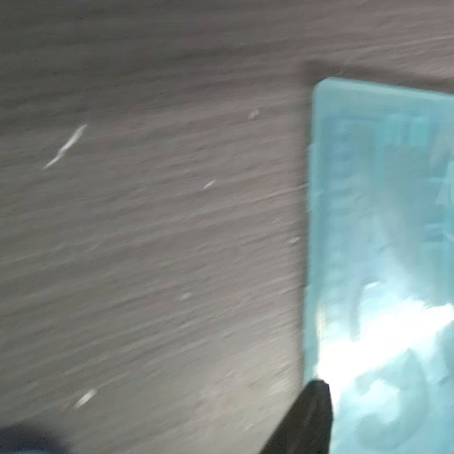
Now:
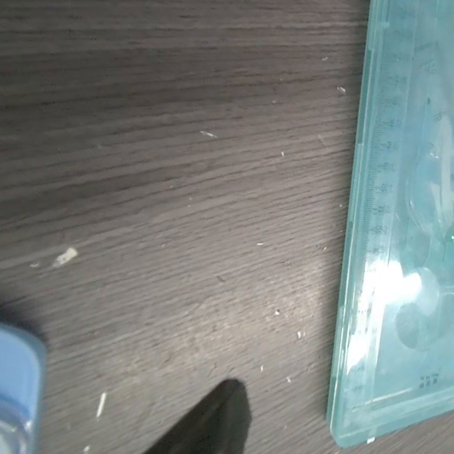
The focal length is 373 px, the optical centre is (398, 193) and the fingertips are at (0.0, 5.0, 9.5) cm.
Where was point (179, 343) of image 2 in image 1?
out of view
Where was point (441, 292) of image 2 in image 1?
[402, 400]
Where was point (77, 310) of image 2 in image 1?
[95, 434]
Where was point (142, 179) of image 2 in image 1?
[137, 335]
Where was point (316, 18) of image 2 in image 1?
[266, 190]
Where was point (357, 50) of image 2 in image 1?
[302, 208]
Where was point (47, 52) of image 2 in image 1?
[69, 261]
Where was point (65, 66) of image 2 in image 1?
[81, 268]
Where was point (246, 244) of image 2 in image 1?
[220, 373]
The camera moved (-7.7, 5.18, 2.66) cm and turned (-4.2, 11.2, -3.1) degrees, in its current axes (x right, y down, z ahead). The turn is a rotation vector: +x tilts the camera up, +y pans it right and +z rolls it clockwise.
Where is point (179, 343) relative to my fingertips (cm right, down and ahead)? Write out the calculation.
In image 1: out of view, so can't triangulate
Depth by eye ≈ 15.4 cm
Right of the camera ≈ -9.1 cm
Down from the camera ≈ 5.8 cm
From the fingertips = (right, down, depth) - fingertips = (-9.1, 5.8, 15.4) - (0.0, 5.0, 9.5) = (-9.1, 0.8, 5.9) cm
Is that point where the fingertips would close? no
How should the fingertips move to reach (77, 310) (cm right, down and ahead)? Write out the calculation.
In image 1: (95, 434)
Lens distortion: small
With the camera's turn undone = (95, 434) rotated by (4.2, -11.2, 3.1) degrees = (-46, 421)
Disparity in x = -46 - 77 = -123 px
Pixels from centre = -46 - 398 = -444 px
Depth = (focal length × move right - pixels from centre × move ahead) / disparity = (373 × (-7.7) - (-444) × 2.66) / (-123) = (-2872.1 - (-1181.04)) / (-123) = -1691.06 / (-123) = 13.7 cm
Right of the camera ≈ -11.9 cm
Down from the camera ≈ 4.0 cm
From the fingertips = (right, down, depth) - fingertips = (-11.9, 4.0, 13.7) - (0.0, 5.0, 9.5) = (-11.9, -1.0, 4.2) cm
Is that point where the fingertips would close? no
